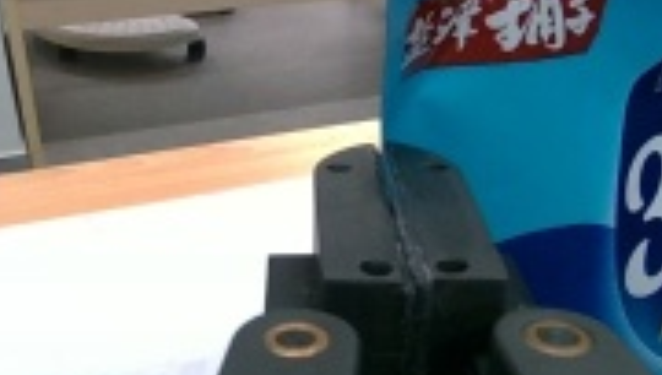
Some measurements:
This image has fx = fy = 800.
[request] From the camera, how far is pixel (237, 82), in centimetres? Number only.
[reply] 201.9
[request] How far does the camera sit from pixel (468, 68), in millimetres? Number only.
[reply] 131
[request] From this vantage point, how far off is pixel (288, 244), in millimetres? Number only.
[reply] 499
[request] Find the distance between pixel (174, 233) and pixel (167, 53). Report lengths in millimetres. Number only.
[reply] 1699
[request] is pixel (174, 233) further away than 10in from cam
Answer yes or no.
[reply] yes
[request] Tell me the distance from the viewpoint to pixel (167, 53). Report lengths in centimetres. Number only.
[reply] 212.1
